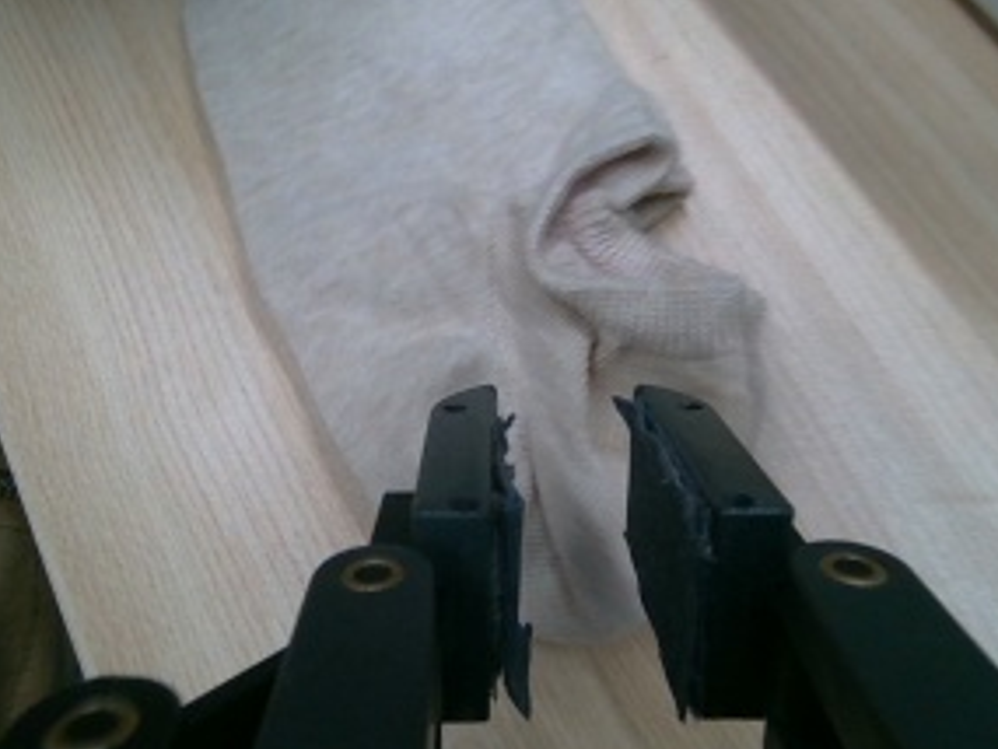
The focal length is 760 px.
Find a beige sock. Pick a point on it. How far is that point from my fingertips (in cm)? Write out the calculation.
Where the fingertips would meet: at (559, 439), depth ≈ 11.2 cm
Beige sock: at (446, 145), depth ≈ 16.3 cm
Forward = object depth - fingertip depth = 16.3 - 11.2 = 5.1 cm
Right of the fingertips ≈ -2.0 cm
Down from the fingertips ≈ -6.0 cm
Total distance = √(forward² + right² + down²) = √(5.1² + (-2.0)² + (-6.0)²) = 8.1 cm
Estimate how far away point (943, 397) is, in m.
0.141
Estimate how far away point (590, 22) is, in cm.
17.0
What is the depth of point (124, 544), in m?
0.145
